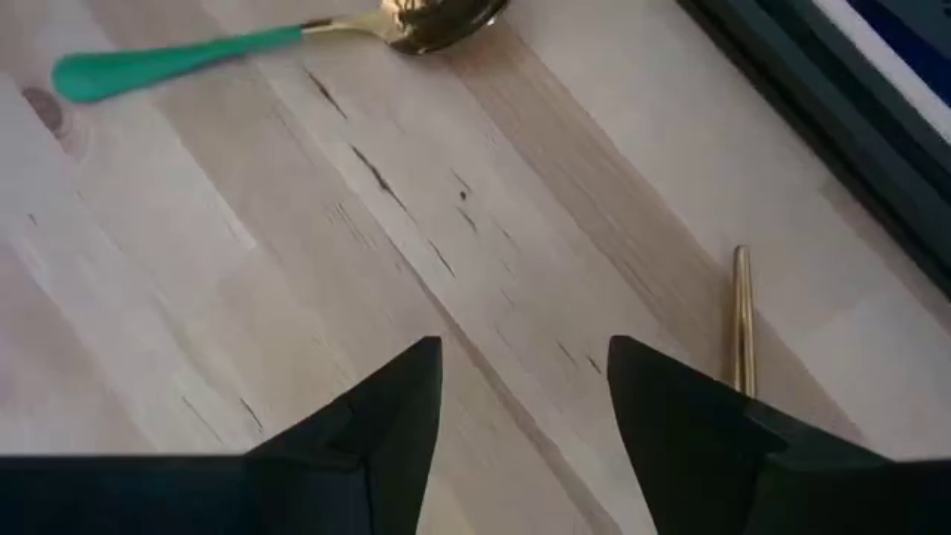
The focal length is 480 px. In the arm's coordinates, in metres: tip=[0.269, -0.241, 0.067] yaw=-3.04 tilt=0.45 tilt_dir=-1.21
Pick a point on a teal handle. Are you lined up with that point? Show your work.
Teal handle: pixel (94, 76)
Where the gripper would land: (528, 337)
Error right in the picture ≈ -0.183 m
Error up in the picture ≈ 0.107 m
Picture right, in the arm's axes = (cos(yaw), sin(yaw)) = (cos(-3.04), sin(-3.04)) = (-0.995, -0.101)
Picture up, in the arm's axes = (-sin(yaw), cos(yaw)) = (0.101, -0.995)
Move = error right × picture right + error up × picture up = -0.183 × (-0.995, -0.101) + 0.107 × (0.101, -0.995) = (0.193, -0.088) m
New position = tip + move = (0.269, -0.241) + (0.193, -0.088) = (0.462, -0.329) m
Length of the move = √(0.193² + (-0.088)²) = 0.212 m
Lined up (within 0.02 m)? 0.212 ≥ 0.02, so no
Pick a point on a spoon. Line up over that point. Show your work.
Spoon: pixel (421, 24)
Where the gripper would land: (528, 337)
Error right in the picture ≈ -0.039 m
Error up in the picture ≈ 0.114 m
Picture right, in the arm's axes = (cos(yaw), sin(yaw)) = (cos(-3.04), sin(-3.04)) = (-0.995, -0.101)
Picture up, in the arm's axes = (-sin(yaw), cos(yaw)) = (0.101, -0.995)
Move = error right × picture right + error up × picture up = -0.039 × (-0.995, -0.101) + 0.114 × (0.101, -0.995) = (0.050, -0.109) m
New position = tip + move = (0.269, -0.241) + (0.050, -0.109) = (0.319, -0.350) m
Length of the move = √(0.050² + (-0.109)²) = 0.120 m
Lined up already (within 0.02 m)? 0.120 ≥ 0.02, so no
